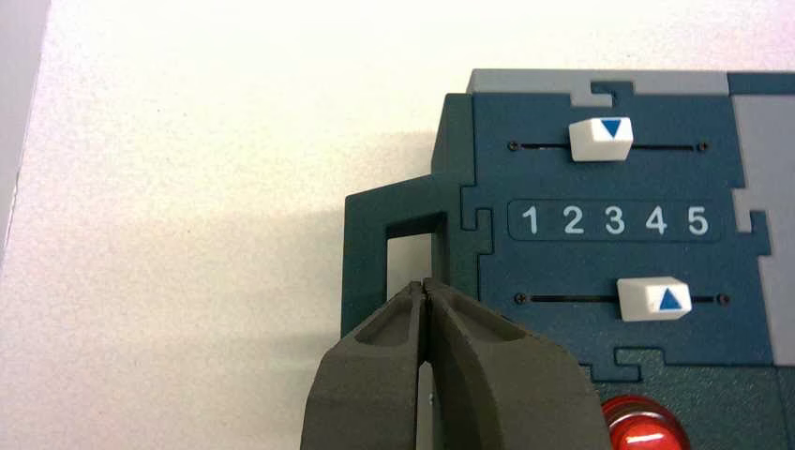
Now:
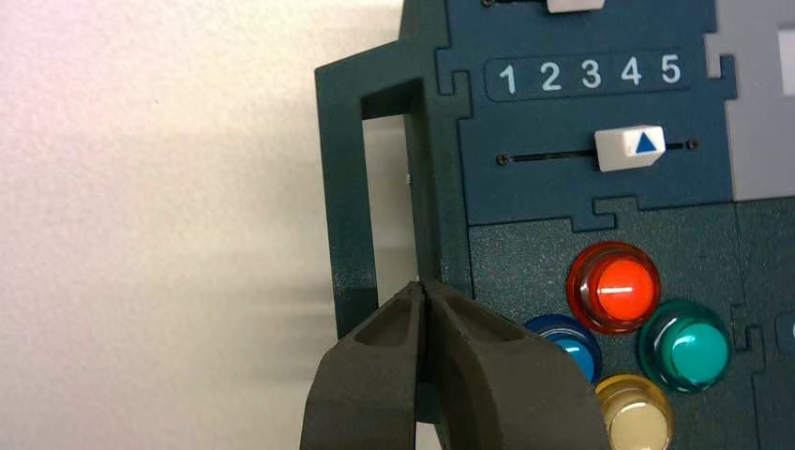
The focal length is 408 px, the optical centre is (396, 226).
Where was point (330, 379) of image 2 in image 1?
on the gripper
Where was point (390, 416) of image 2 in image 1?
on the gripper
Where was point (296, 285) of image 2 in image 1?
hidden
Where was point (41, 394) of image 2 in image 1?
out of view
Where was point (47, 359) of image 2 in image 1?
out of view
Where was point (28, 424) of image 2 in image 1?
out of view
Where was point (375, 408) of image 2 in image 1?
on the gripper
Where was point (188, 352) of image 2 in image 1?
out of view
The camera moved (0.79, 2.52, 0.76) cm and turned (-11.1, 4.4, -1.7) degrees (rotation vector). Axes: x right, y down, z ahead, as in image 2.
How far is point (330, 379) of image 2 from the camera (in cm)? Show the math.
In image 1: it moves with the camera, so can't triangulate
Estimated depth ≈ 7.4 cm
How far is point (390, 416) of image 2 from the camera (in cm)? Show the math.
In image 1: it moves with the camera, so can't triangulate
Estimated depth ≈ 6.9 cm
